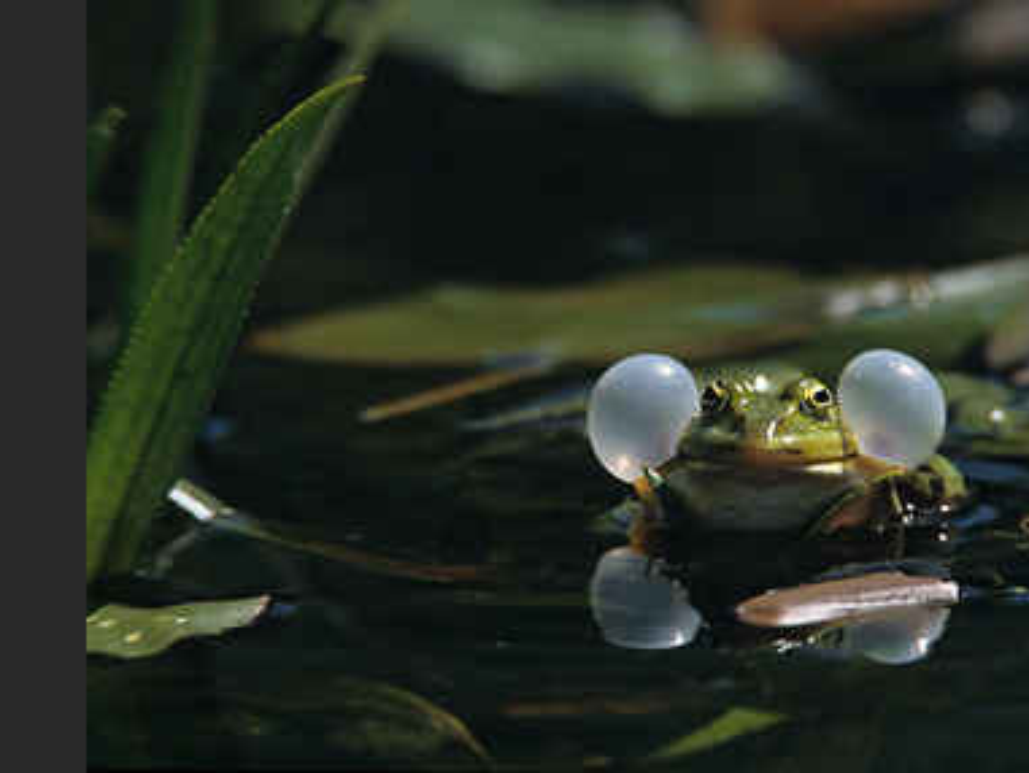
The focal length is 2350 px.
Q: How far is the frog at pixel (784, 466) from the green leaf at pixel (668, 317)?
a. 31 centimetres
b. 7 centimetres
c. 15 centimetres
A: c
Q: From the camera, how far is the green leaf at pixel (668, 317)?
a. 47 centimetres
b. 22 centimetres
A: a
Q: The frog at pixel (784, 466) — depth?
a. 32 centimetres
b. 48 centimetres
A: a
